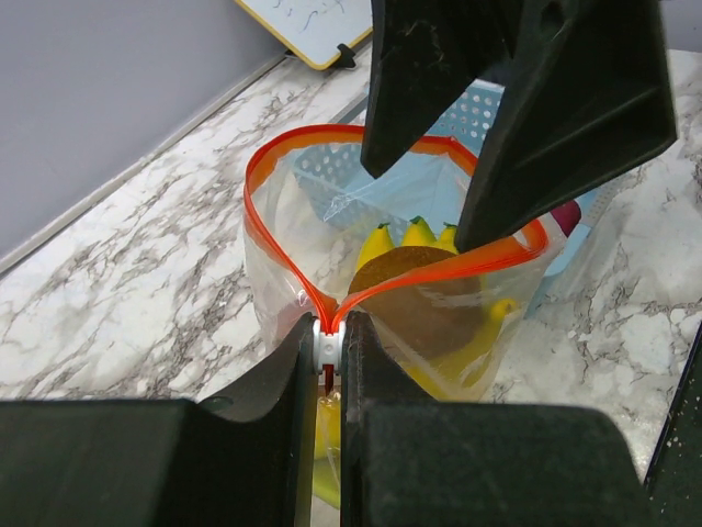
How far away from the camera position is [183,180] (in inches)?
24.14

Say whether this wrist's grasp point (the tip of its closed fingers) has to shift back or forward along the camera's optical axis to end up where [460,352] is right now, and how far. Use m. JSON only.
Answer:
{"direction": "forward", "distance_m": 0.034}

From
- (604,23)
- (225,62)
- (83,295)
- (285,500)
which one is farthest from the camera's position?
(225,62)

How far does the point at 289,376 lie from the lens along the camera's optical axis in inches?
3.49

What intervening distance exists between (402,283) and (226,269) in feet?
1.26

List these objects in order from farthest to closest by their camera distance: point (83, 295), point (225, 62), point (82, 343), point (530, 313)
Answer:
point (225, 62), point (83, 295), point (82, 343), point (530, 313)

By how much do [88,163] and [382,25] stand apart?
586 mm

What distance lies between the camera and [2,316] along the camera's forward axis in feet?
1.69

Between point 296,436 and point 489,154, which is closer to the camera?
point 296,436

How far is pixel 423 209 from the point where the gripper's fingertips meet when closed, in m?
0.14

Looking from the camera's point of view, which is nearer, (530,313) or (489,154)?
(489,154)

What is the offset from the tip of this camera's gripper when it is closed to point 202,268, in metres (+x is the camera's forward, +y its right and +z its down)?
(0.353, -0.171, -0.020)

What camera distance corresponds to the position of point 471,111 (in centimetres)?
50.4

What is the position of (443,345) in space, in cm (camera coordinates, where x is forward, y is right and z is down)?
(17.5, 3.6, 3.1)

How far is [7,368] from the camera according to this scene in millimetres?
465

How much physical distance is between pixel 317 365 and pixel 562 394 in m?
0.30

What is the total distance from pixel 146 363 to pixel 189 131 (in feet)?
1.36

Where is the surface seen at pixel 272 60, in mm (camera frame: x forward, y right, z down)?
(781, -151, -380)

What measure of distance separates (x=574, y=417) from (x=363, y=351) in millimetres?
74

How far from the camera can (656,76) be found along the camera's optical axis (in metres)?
0.13

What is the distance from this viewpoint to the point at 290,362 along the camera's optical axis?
0.10 metres

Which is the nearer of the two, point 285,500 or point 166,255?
point 285,500

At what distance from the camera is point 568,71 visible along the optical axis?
131 mm

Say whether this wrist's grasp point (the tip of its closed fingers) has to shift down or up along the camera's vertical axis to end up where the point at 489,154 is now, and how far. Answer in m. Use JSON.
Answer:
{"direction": "up", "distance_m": 0.057}

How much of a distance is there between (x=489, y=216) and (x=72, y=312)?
51.7 cm

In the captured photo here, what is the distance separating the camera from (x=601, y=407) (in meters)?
0.03

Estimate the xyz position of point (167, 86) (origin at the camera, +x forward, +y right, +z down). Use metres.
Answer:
(0.669, -0.295, -0.287)
